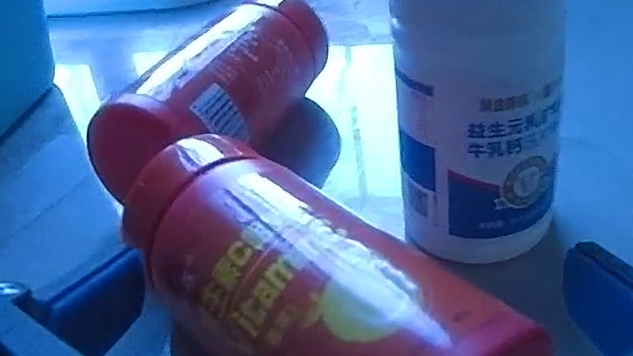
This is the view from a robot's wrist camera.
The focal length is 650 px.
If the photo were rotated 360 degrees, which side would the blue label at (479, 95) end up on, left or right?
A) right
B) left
A) right
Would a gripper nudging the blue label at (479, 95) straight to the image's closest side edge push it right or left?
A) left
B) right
B) right
